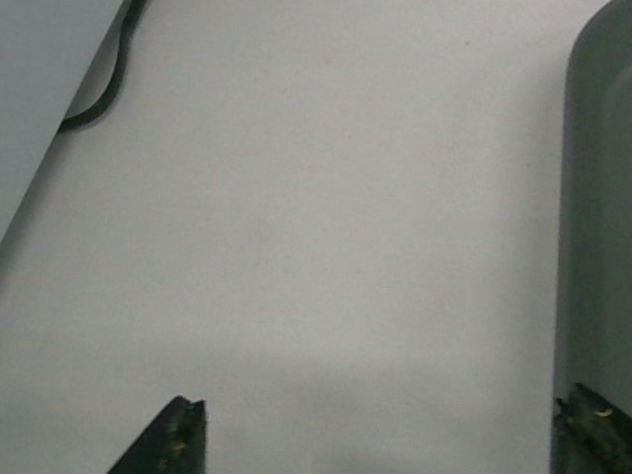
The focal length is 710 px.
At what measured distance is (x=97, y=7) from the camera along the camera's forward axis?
0.223 meters

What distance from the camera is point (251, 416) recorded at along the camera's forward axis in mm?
146

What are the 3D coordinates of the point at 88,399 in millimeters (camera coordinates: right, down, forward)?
(-53, 38, 162)

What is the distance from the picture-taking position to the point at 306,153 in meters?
0.191

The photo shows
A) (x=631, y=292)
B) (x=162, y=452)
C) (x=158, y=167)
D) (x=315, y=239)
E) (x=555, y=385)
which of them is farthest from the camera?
(x=158, y=167)

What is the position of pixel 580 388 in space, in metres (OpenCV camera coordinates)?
(0.035, 0.020, 0.094)

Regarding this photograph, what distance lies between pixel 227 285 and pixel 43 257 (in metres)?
0.057

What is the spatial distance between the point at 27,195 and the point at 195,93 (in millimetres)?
58

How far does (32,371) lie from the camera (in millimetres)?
171

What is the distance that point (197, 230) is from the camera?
7.23 inches

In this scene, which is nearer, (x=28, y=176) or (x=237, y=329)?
(x=237, y=329)

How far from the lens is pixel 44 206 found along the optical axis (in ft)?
0.666

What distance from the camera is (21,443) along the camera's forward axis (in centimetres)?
16.0

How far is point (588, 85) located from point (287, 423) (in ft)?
0.337

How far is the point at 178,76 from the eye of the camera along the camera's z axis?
8.84 inches

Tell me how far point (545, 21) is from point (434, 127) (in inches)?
1.86

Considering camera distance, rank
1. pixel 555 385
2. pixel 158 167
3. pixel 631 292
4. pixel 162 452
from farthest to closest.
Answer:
pixel 158 167, pixel 631 292, pixel 555 385, pixel 162 452

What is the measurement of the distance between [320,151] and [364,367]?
2.56 inches

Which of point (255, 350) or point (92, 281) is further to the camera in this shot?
point (92, 281)

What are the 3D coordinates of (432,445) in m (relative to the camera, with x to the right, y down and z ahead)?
(0.023, 0.041, 0.138)

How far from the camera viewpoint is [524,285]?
156 millimetres

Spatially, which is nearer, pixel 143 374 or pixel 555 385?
pixel 555 385

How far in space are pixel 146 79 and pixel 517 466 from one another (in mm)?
162
